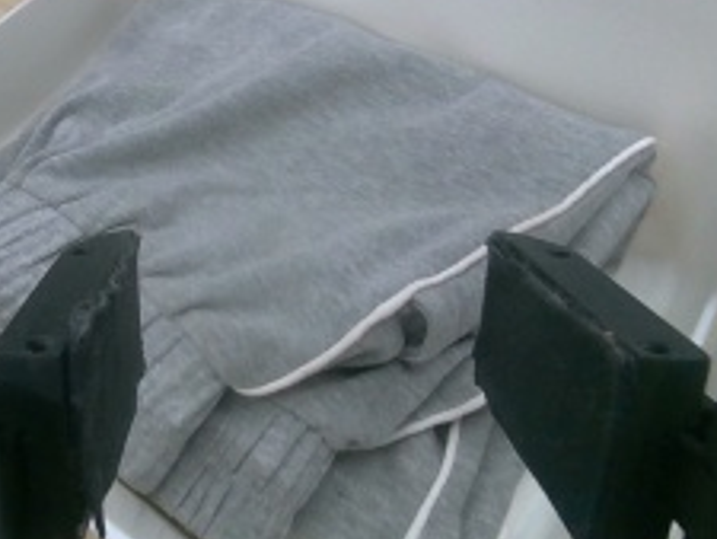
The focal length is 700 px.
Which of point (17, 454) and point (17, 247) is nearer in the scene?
point (17, 454)

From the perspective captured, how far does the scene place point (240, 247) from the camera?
0.224 meters

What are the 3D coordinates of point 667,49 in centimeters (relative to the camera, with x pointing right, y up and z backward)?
(9.3, 6.8, -22.5)

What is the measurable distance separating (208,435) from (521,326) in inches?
5.08

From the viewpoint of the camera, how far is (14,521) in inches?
2.77

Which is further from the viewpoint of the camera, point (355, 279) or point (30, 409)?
point (355, 279)

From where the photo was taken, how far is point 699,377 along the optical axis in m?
0.073

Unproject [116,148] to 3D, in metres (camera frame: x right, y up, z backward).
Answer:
(-0.090, 0.045, -0.247)

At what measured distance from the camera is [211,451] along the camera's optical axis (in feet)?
0.642

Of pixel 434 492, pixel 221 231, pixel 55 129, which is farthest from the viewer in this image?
pixel 55 129

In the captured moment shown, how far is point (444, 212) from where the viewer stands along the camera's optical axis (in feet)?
0.728

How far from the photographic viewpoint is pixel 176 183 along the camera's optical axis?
24.0 centimetres

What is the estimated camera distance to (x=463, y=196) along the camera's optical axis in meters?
0.227

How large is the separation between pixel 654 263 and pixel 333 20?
0.149m

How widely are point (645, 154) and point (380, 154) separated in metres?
0.082

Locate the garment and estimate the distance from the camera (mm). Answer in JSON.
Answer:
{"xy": [291, 138], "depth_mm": 254}

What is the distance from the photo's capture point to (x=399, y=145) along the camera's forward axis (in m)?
0.244
